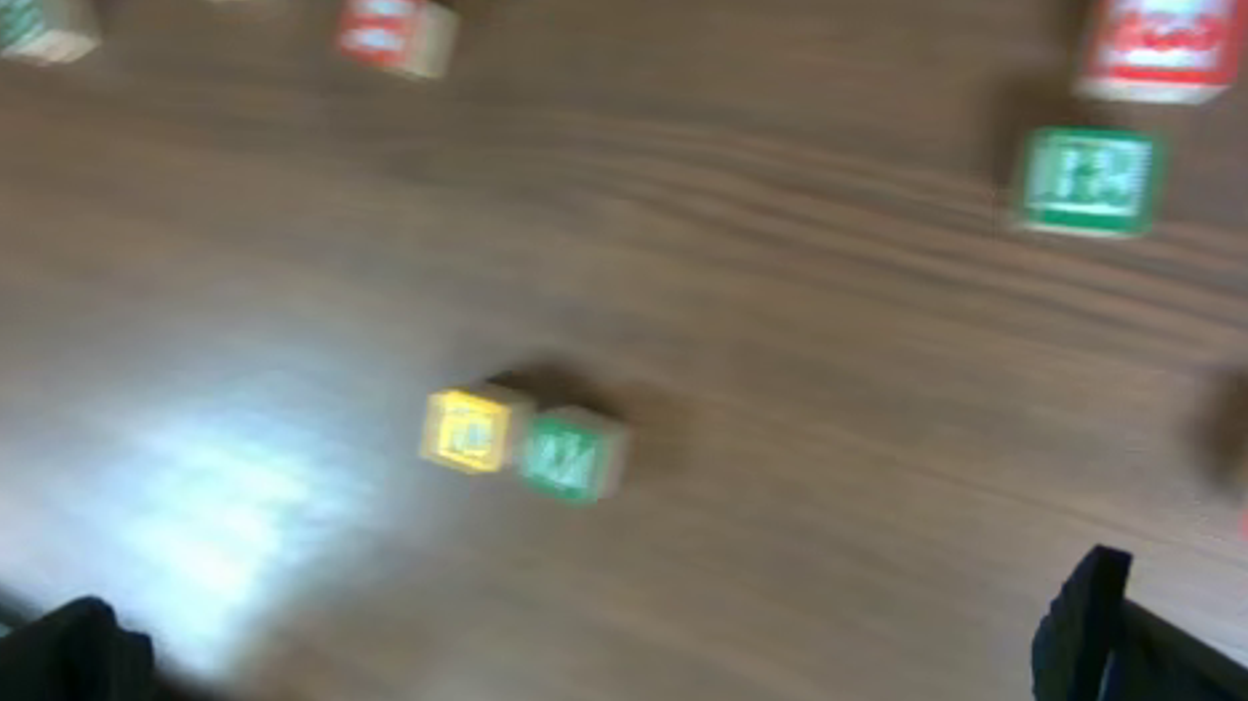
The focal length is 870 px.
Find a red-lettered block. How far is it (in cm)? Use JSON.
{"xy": [398, 27], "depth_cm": 36.8}
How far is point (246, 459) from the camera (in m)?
0.46
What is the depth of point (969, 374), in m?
0.31
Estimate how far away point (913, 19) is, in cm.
31.1
